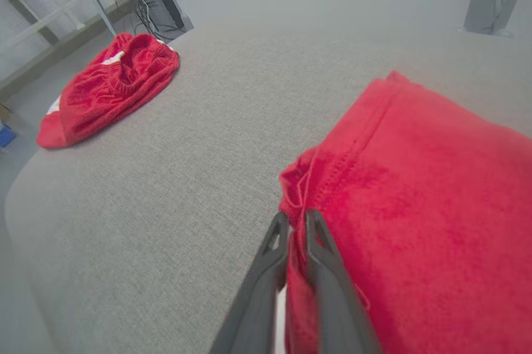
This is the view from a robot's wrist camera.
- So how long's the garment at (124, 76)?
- 20.3 cm
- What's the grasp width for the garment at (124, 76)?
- 8.1 cm
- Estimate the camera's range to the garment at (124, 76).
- 29.6 cm
